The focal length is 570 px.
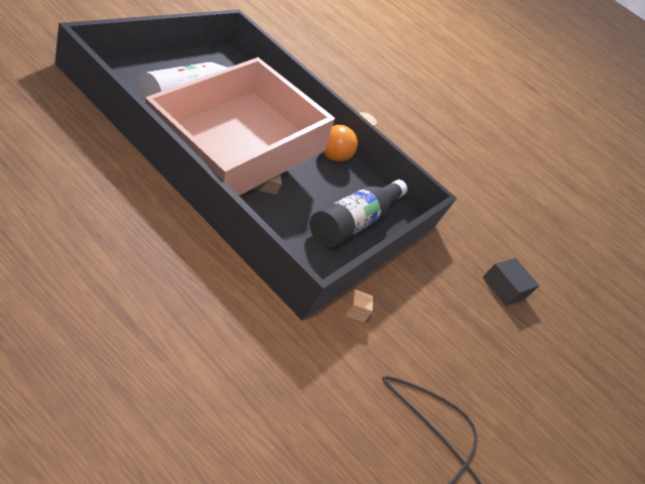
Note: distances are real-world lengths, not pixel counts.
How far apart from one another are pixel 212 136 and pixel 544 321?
2.173ft

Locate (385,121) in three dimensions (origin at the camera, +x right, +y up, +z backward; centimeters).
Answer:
(14.1, 27.0, -126.5)

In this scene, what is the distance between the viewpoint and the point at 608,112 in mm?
1960

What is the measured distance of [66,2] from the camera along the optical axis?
1.069 m

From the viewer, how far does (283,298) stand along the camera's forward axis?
789 millimetres

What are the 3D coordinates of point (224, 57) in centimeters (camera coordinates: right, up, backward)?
(-20.2, 37.8, -116.1)

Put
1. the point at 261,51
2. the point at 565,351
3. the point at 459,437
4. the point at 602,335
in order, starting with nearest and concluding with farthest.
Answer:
1. the point at 459,437
2. the point at 565,351
3. the point at 602,335
4. the point at 261,51

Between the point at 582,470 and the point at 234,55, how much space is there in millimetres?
980

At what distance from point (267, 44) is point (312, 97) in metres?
0.148

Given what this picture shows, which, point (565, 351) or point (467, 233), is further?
point (467, 233)

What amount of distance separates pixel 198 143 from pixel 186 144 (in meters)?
0.016

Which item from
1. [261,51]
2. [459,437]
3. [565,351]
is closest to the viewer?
[459,437]

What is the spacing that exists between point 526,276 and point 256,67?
0.604 metres

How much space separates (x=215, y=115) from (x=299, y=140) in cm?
17.7

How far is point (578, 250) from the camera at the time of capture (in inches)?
48.33

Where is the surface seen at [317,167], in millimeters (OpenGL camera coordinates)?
(-8, 136, -1035)

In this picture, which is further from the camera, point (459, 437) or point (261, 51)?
point (261, 51)

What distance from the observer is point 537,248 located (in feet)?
3.817

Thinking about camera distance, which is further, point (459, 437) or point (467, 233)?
point (467, 233)

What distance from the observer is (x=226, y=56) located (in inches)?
45.95

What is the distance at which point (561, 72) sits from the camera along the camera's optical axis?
6.750 feet

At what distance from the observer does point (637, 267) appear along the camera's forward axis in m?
1.283

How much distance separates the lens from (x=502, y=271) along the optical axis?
98.6 centimetres
